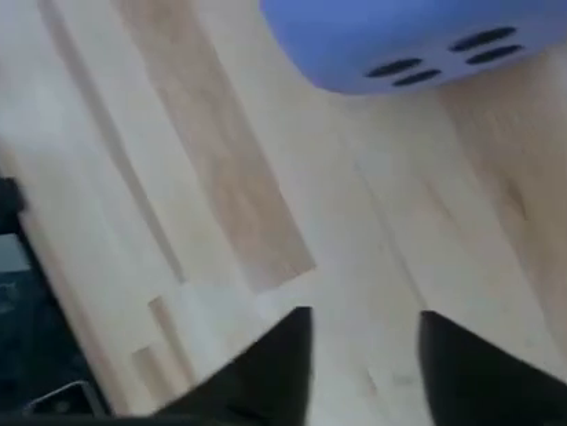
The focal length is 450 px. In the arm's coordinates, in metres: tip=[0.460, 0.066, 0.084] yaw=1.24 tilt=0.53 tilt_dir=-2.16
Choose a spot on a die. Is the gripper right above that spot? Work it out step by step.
Die: pixel (425, 33)
Spot straight below the gripper: (456, 252)
Offset right in the image ~ 0.006 m, after correcting for the viewing angle (in raw pixels, the point is left of the landing spot)
Offset up in the image ~ 0.069 m
Image right, in the arm's axes = (cos(yaw), sin(yaw)) = (cos(1.24), sin(1.24)) = (0.325, 0.946)
Image up, in the arm's axes = (-sin(yaw), cos(yaw)) = (-0.946, 0.325)
Move = offset right * image right + offset up * image up = 0.006 * (0.325, 0.946) + 0.069 * (-0.946, 0.325) = (-0.063, 0.028) m
Goal = tip + move = (0.460, 0.066) + (-0.063, 0.028) = (0.397, 0.094) m
Distance to move = sqrt((-0.063)**2 + 0.028**2) = 0.069 m
Lined up (within 0.02 m)? 0.069 >= 0.02, so no
